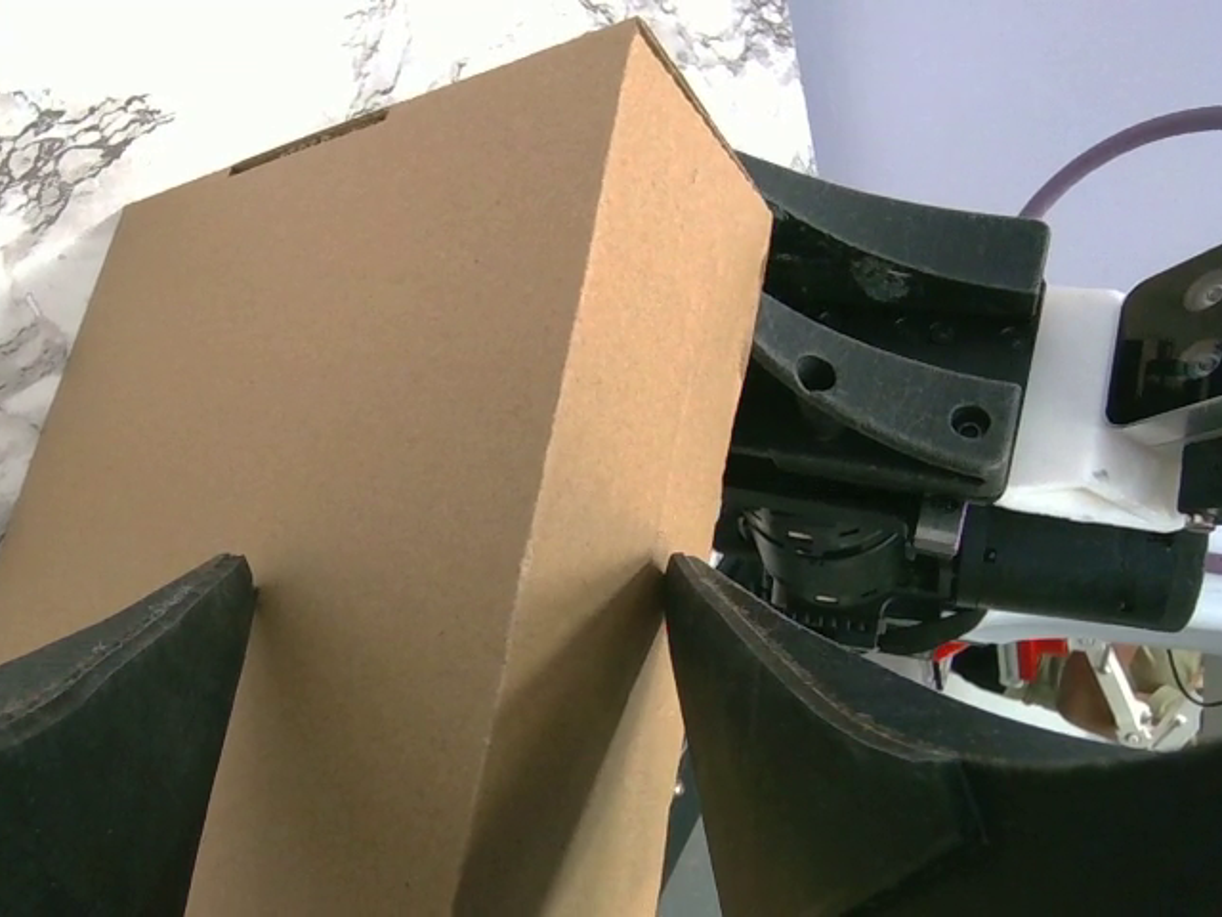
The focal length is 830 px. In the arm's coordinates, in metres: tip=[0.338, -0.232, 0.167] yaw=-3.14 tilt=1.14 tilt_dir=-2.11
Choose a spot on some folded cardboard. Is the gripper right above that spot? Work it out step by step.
Folded cardboard: pixel (403, 440)
Going straight down, the gripper lands at: (454, 572)
Gap right in the image ≈ -0.014 m
Gap up in the image ≈ 0.024 m
Image right, in the arm's axes = (cos(yaw), sin(yaw)) = (cos(-3.14), sin(-3.14)) = (-1.000, -0.002)
Image up, in the arm's axes = (-sin(yaw), cos(yaw)) = (0.002, -1.000)
Move = gap right × image right + gap up × image up = -0.014 × (-1.000, -0.002) + 0.024 × (0.002, -1.000) = (0.014, -0.024) m
New position = tip + move = (0.338, -0.232) + (0.014, -0.024) = (0.352, -0.256) m
Length of the move = √(0.014² + (-0.024)²) = 0.028 m
Lined up (within 0.02 m)? 0.028 ≥ 0.02, so no
